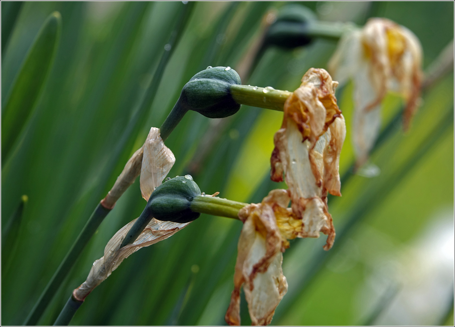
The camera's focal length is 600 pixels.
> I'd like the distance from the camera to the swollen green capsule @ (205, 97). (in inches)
5.3 in.
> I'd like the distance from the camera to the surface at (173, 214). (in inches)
5.3 in.
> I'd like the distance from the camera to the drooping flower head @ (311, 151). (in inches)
5.3 in.
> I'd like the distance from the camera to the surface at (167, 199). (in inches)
5.3 in.
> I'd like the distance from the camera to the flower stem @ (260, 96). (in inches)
5.1 in.
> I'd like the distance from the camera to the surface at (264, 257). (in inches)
5.1 in.
